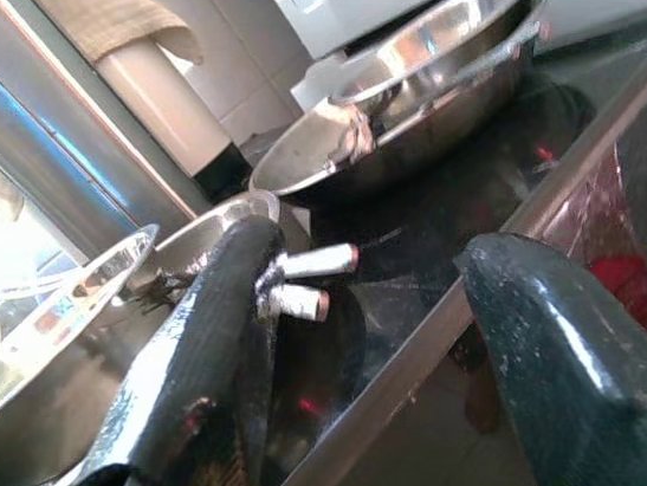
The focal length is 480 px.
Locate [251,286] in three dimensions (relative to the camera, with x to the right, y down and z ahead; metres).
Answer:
(-0.011, 0.007, 0.071)

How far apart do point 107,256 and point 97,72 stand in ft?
0.534

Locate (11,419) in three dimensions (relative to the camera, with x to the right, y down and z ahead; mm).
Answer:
(-113, 64, 172)

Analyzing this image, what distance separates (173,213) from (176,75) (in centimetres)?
17.8

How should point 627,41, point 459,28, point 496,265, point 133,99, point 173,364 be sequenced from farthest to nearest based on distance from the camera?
1. point 133,99
2. point 459,28
3. point 627,41
4. point 496,265
5. point 173,364

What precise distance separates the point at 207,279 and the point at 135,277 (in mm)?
135

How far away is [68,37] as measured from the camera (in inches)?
13.90

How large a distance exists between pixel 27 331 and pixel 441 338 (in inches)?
9.28

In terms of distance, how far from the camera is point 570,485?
6.4cm

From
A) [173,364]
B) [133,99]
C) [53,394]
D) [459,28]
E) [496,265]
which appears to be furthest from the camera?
[133,99]

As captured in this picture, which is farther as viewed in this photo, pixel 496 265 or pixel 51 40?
pixel 51 40

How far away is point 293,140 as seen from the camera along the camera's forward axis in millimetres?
352

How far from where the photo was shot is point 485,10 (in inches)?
11.26

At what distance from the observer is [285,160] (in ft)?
1.097

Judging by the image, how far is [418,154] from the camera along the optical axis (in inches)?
9.05

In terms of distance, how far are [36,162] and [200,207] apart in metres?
0.126

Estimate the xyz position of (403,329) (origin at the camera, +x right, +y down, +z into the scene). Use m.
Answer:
(0.028, 0.030, 0.163)

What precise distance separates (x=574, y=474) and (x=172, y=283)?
17.7cm

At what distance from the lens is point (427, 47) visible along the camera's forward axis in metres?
0.311

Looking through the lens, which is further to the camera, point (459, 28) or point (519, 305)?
point (459, 28)

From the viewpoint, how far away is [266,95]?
2.319 feet

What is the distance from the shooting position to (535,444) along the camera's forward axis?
0.232ft

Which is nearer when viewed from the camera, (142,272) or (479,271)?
(479,271)
